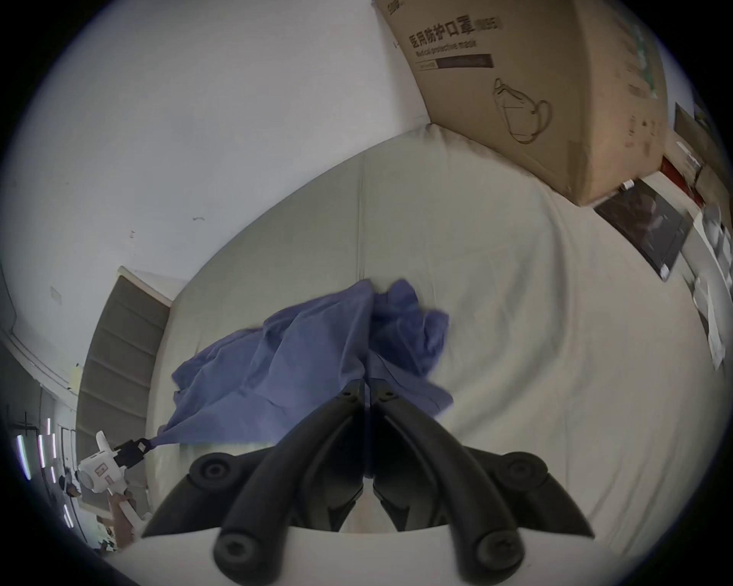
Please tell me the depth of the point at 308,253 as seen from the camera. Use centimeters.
41.8 cm.

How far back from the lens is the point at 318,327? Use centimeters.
28.0 cm.

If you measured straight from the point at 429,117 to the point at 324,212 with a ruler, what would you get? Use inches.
20.6 in.

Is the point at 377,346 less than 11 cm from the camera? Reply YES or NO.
NO.

